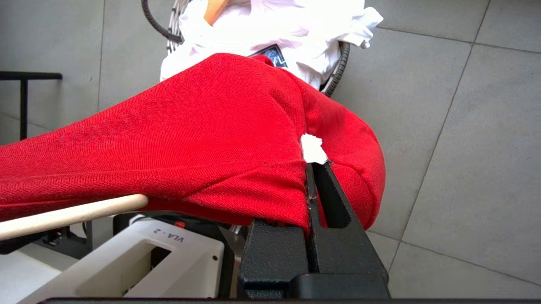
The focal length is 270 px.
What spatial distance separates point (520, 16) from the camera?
0.70m

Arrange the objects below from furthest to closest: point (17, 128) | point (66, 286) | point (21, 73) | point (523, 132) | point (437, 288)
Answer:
point (17, 128), point (21, 73), point (437, 288), point (523, 132), point (66, 286)

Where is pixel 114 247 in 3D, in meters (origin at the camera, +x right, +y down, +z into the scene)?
(-0.264, 0.161, 0.453)

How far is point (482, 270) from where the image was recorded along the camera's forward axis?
82.6 centimetres

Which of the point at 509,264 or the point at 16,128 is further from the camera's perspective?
the point at 16,128

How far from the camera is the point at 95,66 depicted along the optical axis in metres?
1.09

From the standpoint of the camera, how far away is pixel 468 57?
74.4 cm

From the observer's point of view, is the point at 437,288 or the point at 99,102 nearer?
the point at 437,288

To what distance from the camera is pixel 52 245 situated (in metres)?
0.63

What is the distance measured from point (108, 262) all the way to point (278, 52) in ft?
1.52

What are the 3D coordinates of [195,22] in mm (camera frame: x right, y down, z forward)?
(-162, -273, 577)

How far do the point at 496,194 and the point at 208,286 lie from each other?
823 millimetres

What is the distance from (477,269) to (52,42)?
177.0 cm

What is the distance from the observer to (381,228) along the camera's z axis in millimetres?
884

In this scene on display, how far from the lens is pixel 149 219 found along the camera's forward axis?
54.2 cm

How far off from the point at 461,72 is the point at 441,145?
0.690 feet

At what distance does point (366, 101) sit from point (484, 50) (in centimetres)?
32.7

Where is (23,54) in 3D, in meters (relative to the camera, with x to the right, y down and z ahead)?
(-1.082, -0.421, 1.182)

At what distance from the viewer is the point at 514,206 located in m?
0.77

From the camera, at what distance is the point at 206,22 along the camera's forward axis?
0.57 metres

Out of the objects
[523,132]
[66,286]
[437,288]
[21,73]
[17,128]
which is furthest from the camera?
[17,128]

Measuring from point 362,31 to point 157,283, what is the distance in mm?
512

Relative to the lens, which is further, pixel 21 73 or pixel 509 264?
pixel 21 73
